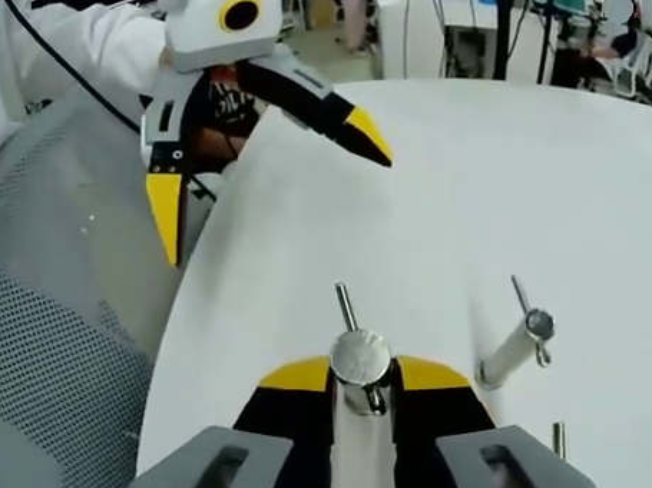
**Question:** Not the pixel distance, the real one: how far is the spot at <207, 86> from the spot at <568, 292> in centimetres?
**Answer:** About 27.9 centimetres, straight-line.

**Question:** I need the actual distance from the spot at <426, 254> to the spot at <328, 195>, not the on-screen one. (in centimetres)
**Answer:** My estimate is 9.5 centimetres.

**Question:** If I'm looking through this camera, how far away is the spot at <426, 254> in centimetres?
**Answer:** Somewhere near 19.2 centimetres.

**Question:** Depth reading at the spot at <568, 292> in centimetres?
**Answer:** The depth is 14.8 centimetres.

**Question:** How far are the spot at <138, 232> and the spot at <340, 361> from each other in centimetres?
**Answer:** My estimate is 20.0 centimetres.

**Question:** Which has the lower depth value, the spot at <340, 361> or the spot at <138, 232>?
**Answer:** The spot at <340, 361> is in front.

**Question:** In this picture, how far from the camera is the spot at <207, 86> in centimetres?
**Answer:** The camera is 17.6 centimetres from the spot at <207, 86>.

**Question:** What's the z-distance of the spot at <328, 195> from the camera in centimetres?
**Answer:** 24.5 centimetres.

